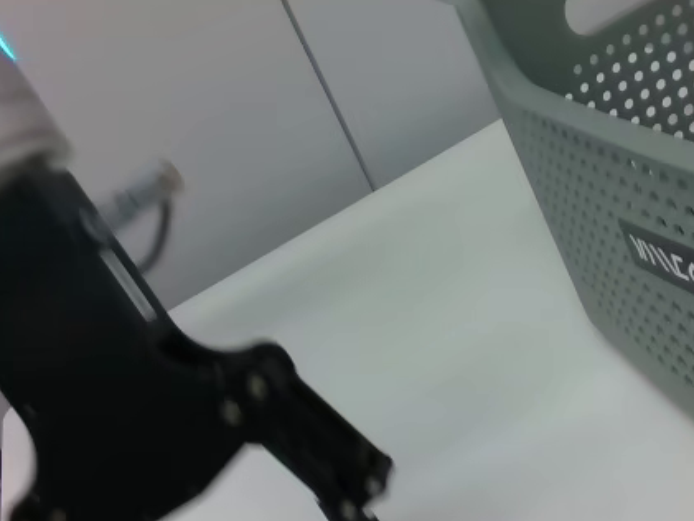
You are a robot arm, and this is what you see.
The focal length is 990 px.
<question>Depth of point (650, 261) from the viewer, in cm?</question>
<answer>Estimated at 36.8 cm.</answer>
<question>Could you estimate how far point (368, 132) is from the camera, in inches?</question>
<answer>Point (368, 132) sits about 33.5 in away.</answer>
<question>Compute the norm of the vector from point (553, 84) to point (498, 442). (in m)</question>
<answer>About 0.185 m, straight-line.</answer>
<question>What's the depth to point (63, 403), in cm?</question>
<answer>It's 31.5 cm away.</answer>
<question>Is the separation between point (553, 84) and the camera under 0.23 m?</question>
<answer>No</answer>
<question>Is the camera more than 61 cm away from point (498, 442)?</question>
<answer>No</answer>
